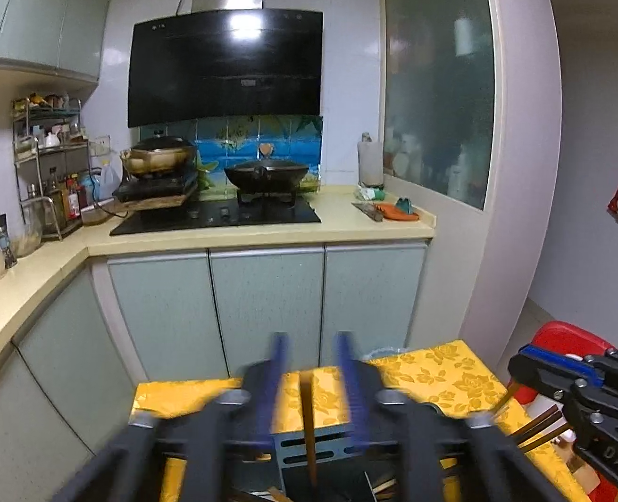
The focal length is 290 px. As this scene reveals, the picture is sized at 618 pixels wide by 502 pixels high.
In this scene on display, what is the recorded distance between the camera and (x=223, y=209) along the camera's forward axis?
1.065 meters

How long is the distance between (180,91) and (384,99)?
0.947 m

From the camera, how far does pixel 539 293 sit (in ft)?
5.669

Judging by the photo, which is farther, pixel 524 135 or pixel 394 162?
pixel 394 162

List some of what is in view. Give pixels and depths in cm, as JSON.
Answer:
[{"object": "yellow-clothed table", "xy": [440, 378], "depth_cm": 46.1}, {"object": "grey slotted utensil holder", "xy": [292, 453], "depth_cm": 18.9}]

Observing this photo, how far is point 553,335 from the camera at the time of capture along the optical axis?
58.7cm

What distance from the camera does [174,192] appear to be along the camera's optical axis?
900 millimetres

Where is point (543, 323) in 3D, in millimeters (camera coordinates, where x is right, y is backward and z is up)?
(1727, -1577, -492)

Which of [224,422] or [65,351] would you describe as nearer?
[224,422]

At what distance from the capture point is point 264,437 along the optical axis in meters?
0.064

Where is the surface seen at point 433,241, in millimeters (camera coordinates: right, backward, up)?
(439, -963, 40)

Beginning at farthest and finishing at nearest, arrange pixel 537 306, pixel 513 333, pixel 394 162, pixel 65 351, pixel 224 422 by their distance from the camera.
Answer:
pixel 537 306, pixel 513 333, pixel 394 162, pixel 65 351, pixel 224 422

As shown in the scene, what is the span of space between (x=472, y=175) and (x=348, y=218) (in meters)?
0.457

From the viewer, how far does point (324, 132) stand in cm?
131.8

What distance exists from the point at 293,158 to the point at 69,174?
1.091 meters

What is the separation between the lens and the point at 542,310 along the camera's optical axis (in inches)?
68.52

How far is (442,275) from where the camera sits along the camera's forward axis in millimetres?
917

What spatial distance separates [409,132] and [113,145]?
4.466 ft
